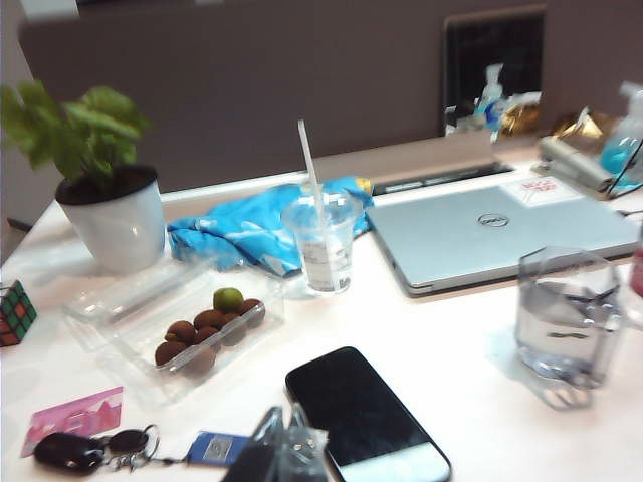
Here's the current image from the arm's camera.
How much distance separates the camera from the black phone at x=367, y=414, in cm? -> 40 cm
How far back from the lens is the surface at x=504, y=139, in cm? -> 95 cm
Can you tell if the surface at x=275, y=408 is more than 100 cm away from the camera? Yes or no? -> no
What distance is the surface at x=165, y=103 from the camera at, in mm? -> 804 mm
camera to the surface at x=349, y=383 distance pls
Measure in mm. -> 430 mm
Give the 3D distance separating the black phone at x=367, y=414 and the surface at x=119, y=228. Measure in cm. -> 42 cm
